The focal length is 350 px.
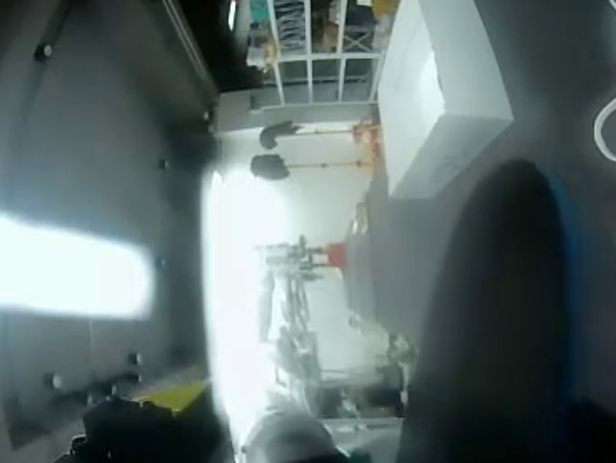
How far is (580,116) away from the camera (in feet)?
0.84

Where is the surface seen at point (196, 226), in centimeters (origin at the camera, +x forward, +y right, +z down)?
(502.9, -165.2, -9.0)

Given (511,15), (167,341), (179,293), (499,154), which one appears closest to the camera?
(511,15)

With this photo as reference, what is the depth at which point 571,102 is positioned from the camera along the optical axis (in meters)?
0.26

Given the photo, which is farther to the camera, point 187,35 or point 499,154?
point 187,35

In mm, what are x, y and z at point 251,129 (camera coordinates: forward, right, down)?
(5135, -877, -1532)

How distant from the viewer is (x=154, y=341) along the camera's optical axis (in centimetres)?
414.3

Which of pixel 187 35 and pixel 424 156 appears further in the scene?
pixel 187 35

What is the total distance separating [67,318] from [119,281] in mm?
957

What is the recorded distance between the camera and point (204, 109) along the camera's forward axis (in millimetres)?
5254

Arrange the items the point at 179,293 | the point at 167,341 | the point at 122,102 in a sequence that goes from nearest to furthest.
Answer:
the point at 122,102 < the point at 167,341 < the point at 179,293

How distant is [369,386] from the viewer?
3.68 metres

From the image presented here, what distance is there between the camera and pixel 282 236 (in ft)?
16.00

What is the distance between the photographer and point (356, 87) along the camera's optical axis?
16.518 feet

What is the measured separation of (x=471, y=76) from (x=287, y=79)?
16.390ft

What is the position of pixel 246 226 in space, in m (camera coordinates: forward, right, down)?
(4.968, -0.880, -0.077)

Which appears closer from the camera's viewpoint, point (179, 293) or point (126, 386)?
point (126, 386)

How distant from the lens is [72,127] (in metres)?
2.62

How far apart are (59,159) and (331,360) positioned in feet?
12.63

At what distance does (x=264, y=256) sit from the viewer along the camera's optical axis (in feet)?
5.78

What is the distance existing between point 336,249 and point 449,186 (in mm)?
3372

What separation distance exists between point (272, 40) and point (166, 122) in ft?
6.00

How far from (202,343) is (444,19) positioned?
509.4cm
